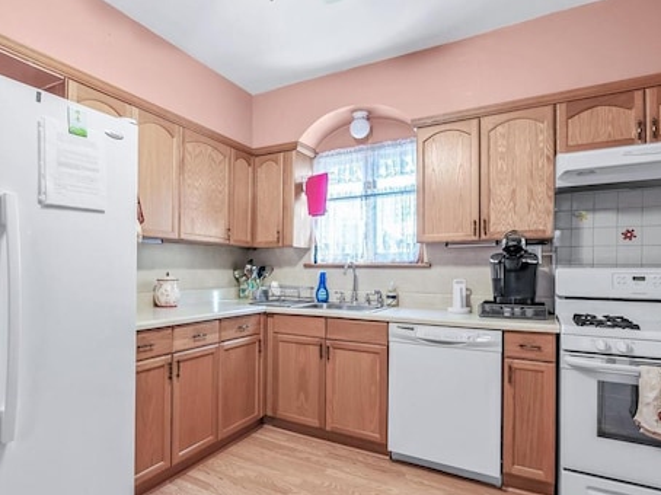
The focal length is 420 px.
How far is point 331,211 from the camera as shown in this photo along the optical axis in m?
3.64

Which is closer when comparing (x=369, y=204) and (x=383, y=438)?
(x=383, y=438)

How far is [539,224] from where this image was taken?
106 inches

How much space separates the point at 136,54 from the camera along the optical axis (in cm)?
259

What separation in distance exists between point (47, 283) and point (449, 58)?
2.83 m

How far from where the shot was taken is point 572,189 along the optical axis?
9.07 feet

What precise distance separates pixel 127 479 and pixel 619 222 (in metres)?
2.92

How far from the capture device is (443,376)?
2418 millimetres

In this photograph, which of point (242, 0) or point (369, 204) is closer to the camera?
point (242, 0)

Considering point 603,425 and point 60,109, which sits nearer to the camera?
point 60,109

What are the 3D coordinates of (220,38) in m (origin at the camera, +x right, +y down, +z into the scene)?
(-0.75, -1.39, 2.85)

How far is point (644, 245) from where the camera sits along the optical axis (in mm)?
2634

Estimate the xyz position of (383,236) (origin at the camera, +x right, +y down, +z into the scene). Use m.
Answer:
(0.40, -0.07, 3.43)

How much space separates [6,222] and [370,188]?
2706 millimetres

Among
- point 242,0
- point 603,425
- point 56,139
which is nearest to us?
point 56,139

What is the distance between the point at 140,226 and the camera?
96.0 inches

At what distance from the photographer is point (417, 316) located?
8.44ft

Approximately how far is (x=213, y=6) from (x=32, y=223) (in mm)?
1860

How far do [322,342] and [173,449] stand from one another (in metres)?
1.12

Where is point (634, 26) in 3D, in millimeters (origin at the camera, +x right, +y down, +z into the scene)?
(1648, -1203, 2655)

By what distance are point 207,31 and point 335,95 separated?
1.08m

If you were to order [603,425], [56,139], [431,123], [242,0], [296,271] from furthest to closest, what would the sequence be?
[296,271], [431,123], [242,0], [603,425], [56,139]

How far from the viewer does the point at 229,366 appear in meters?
2.58
